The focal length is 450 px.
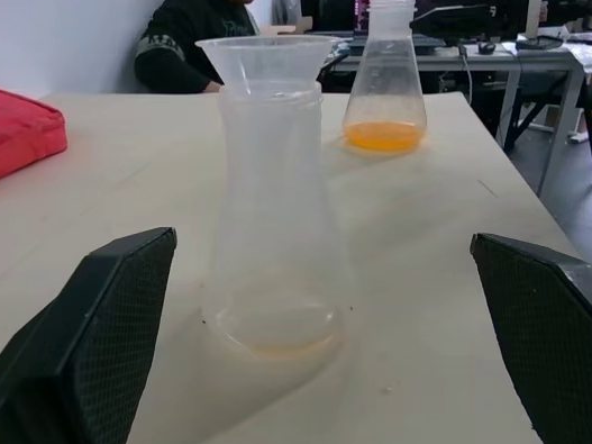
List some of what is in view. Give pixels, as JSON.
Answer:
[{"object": "clear funnel", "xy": [270, 62]}]

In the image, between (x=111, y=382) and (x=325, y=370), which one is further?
(x=325, y=370)

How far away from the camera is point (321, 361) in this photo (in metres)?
0.24

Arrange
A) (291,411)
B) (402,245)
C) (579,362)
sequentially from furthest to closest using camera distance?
(402,245) → (291,411) → (579,362)

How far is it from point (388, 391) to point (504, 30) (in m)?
0.34

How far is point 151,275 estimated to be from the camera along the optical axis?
0.09m

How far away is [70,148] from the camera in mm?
604

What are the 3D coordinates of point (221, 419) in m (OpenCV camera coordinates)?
(-0.034, 0.092, 0.206)

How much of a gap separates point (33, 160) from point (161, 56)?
57.6cm

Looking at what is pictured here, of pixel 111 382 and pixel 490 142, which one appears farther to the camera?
pixel 490 142

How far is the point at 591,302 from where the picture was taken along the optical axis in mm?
65

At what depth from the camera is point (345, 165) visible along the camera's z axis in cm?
49.7

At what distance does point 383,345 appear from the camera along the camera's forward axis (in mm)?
245

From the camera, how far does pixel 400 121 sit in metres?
0.49

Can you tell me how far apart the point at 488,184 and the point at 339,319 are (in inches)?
10.31

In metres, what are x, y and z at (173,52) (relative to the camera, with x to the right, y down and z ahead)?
(-0.287, -0.399, 1.030)

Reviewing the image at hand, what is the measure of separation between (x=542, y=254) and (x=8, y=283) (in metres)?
0.35

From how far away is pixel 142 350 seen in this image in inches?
3.13
